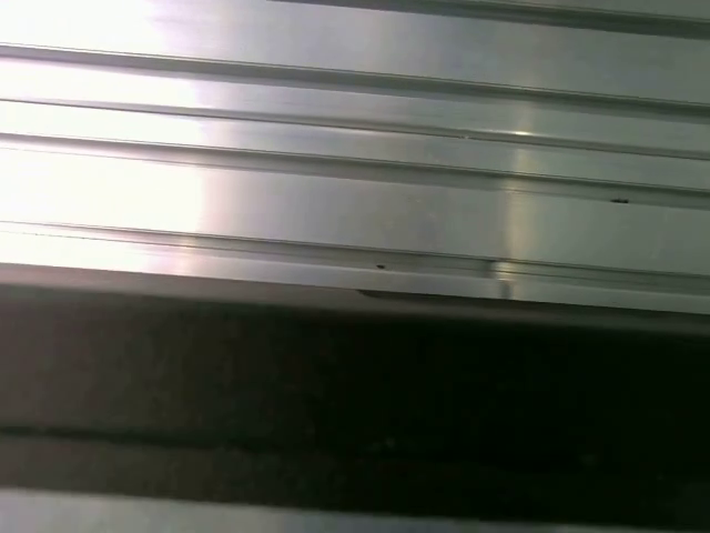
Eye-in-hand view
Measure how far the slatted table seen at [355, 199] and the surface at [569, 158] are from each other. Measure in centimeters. around 10.0 cm
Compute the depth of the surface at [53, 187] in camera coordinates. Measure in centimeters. around 20.2 cm
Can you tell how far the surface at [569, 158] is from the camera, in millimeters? around 201 mm
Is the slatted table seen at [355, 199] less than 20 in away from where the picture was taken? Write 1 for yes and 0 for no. 1
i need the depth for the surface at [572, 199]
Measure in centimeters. around 20.9 cm
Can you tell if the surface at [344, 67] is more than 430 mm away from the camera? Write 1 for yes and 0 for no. 0
